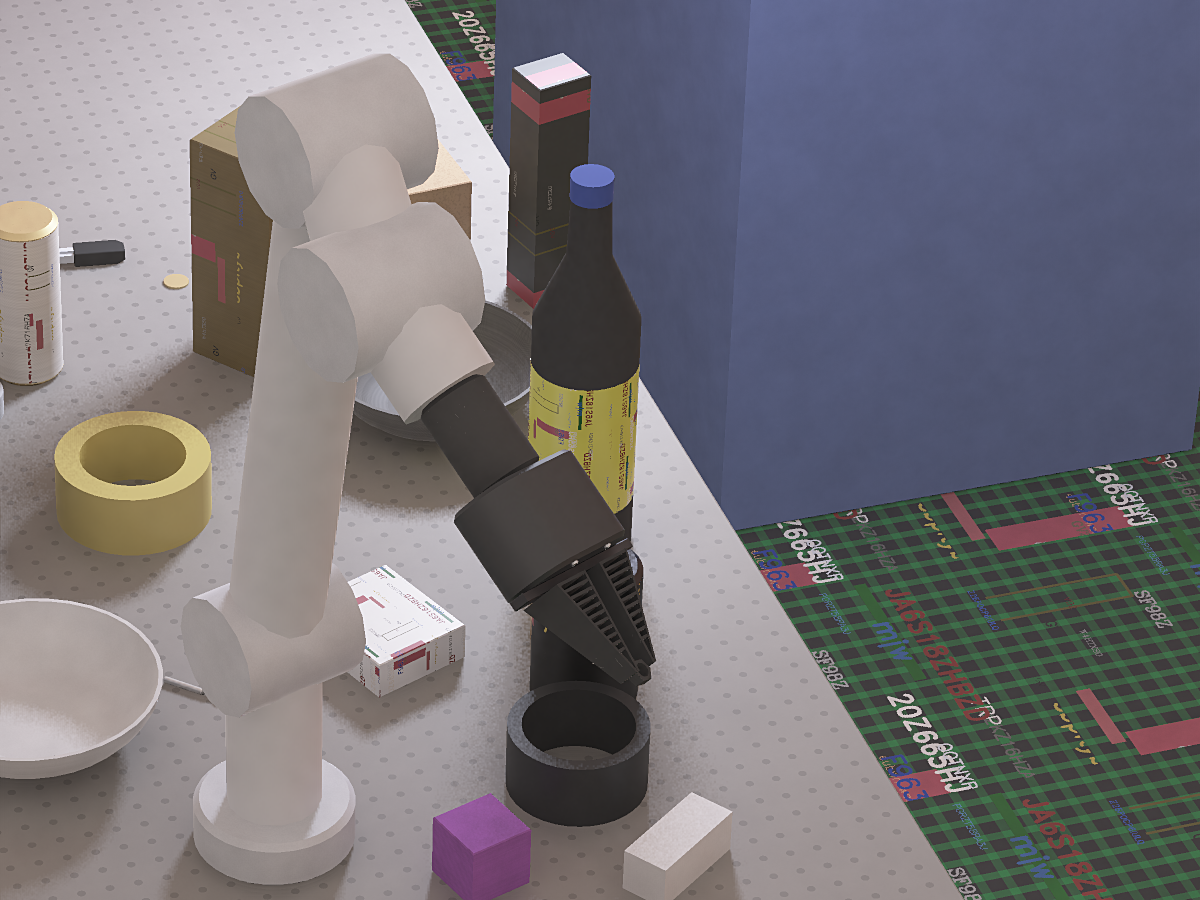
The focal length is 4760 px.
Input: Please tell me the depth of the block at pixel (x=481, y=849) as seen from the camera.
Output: 10.0 feet
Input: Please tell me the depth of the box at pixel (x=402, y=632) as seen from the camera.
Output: 10.7 feet
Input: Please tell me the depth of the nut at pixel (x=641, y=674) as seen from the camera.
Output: 8.8 feet
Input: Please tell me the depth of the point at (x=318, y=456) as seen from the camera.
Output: 9.5 feet
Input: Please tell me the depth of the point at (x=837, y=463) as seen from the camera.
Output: 16.4 feet
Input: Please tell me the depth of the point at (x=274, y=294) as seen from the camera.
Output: 9.2 feet
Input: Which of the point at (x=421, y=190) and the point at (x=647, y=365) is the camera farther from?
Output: The point at (x=647, y=365)
